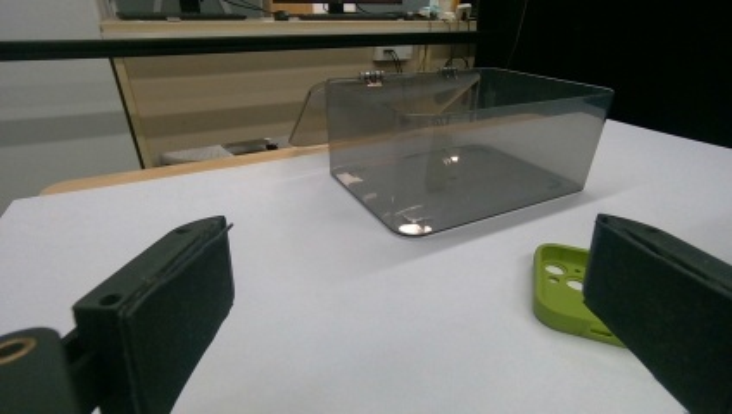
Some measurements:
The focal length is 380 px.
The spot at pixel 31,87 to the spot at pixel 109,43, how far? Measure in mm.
391 millimetres
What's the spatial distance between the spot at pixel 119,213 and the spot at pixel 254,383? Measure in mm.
238 millimetres
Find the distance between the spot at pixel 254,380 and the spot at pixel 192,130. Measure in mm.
1370 millimetres
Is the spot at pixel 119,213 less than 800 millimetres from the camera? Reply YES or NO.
YES
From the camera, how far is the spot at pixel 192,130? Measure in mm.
1367 millimetres
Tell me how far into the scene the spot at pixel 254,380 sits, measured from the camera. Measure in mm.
184 millimetres
